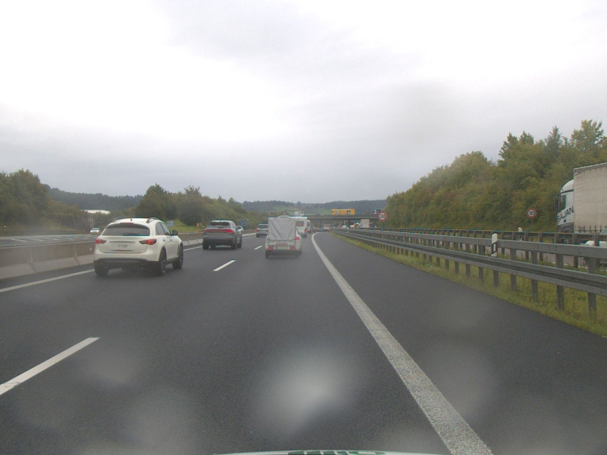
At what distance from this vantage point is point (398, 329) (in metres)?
9.07

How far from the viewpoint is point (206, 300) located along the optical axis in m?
12.4

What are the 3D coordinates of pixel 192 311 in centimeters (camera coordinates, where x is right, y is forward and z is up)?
(-194, 1075, -140)

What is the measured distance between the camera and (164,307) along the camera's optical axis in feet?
36.6

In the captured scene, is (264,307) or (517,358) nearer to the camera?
(517,358)

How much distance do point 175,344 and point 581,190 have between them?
89.8ft

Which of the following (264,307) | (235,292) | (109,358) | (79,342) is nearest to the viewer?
(109,358)

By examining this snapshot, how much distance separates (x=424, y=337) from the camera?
330 inches

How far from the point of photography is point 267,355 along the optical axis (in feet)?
23.8

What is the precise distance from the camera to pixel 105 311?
35.3 feet

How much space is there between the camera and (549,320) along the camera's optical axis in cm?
996

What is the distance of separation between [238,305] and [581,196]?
78.9 ft

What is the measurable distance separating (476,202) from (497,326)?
7246 cm

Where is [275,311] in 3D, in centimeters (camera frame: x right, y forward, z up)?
(-50, 1085, -142)

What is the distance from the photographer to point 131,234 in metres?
17.0

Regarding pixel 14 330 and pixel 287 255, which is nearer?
pixel 14 330

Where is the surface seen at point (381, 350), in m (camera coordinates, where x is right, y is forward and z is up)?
(0.96, 7.56, -1.44)

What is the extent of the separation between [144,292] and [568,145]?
57848 millimetres

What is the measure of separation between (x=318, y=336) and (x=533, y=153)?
6192 centimetres

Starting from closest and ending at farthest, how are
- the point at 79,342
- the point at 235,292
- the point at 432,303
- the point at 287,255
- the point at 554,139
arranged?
the point at 79,342 < the point at 432,303 < the point at 235,292 < the point at 287,255 < the point at 554,139

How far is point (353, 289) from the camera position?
574 inches

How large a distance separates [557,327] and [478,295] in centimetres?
416
